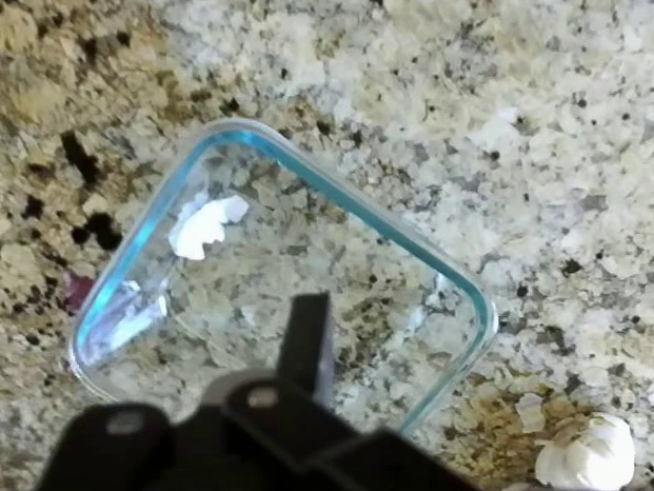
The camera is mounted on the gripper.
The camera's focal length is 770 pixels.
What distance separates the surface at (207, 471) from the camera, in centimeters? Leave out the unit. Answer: 11.4
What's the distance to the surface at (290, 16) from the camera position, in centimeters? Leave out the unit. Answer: 37.6
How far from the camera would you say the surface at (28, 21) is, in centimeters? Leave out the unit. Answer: 40.1
